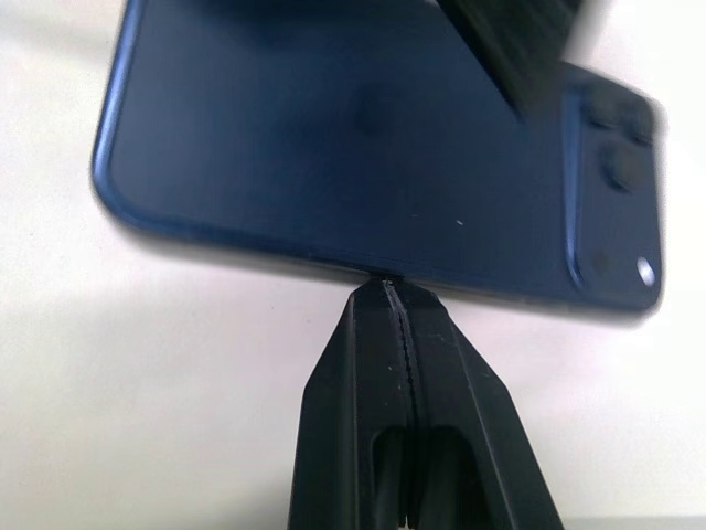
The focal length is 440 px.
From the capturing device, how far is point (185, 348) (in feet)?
0.306

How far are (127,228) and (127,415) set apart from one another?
38 mm

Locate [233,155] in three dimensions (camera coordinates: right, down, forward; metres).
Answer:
(-0.023, -0.022, 0.088)

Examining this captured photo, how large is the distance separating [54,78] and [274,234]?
0.061 metres

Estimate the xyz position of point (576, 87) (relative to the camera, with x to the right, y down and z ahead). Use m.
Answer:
(0.067, -0.052, 0.126)

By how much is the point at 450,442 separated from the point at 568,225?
8.5 centimetres

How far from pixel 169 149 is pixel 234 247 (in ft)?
0.075

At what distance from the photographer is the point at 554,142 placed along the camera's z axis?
0.121m

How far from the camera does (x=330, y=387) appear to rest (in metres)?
0.062

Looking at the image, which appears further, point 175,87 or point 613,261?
point 613,261

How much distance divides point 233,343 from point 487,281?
0.199ft

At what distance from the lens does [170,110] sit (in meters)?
0.086

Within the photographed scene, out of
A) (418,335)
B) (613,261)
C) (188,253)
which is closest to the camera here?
(418,335)

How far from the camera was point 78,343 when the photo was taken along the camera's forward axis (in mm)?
88

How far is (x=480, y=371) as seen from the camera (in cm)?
6.5

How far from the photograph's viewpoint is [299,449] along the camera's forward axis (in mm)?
55

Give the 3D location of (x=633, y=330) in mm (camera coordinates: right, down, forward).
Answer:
(92, 21, 138)

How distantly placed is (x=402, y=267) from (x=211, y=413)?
0.051 meters

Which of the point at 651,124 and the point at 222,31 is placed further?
the point at 651,124

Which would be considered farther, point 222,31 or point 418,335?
point 222,31

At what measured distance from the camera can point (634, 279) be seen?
0.124m

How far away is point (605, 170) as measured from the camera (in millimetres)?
127

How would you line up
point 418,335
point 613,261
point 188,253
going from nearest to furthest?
point 418,335 < point 188,253 < point 613,261
